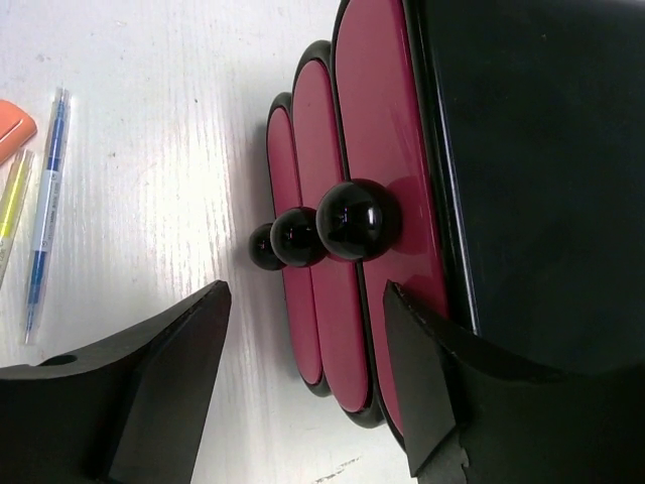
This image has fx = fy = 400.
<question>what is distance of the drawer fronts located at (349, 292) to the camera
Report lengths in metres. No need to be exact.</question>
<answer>0.18 metres.</answer>
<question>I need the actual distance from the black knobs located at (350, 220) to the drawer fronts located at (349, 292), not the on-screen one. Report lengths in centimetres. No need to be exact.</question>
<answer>6 centimetres.</answer>
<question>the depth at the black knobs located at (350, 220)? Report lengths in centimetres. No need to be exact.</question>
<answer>13 centimetres.</answer>
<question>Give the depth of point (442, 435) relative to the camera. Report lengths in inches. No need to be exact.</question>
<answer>3 inches.</answer>
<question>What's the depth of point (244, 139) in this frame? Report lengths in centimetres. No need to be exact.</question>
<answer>29 centimetres.</answer>
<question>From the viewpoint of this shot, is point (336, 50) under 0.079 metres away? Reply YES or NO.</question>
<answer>NO.</answer>
